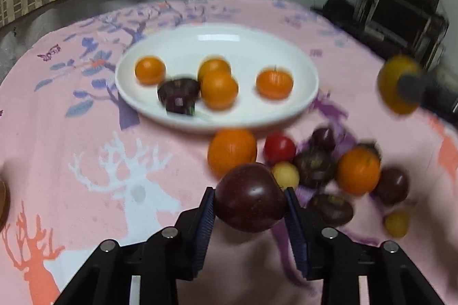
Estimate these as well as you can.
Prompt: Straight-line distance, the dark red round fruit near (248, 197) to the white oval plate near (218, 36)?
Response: Looks like 307 mm.

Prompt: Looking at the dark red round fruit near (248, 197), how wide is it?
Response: My estimate is 37 mm.

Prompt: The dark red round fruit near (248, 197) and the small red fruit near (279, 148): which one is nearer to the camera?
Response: It looks like the dark red round fruit is nearer.

